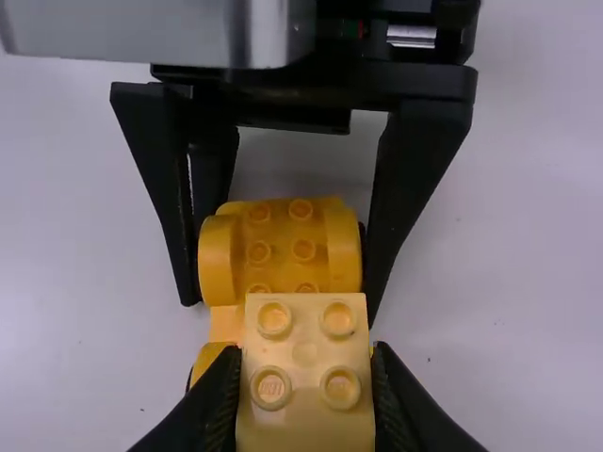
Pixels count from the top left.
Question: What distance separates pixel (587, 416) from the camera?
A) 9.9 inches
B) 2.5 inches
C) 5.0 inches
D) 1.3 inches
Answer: C) 5.0 inches

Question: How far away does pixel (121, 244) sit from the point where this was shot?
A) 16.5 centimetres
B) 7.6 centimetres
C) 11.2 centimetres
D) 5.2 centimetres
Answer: A) 16.5 centimetres

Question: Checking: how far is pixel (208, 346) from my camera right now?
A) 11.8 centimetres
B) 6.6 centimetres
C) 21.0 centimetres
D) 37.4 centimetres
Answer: A) 11.8 centimetres

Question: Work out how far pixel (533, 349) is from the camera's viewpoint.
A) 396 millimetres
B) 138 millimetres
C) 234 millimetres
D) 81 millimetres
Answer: B) 138 millimetres

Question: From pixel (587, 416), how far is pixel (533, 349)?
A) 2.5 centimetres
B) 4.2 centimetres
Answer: A) 2.5 centimetres

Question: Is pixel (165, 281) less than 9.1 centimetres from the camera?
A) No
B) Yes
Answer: A) No

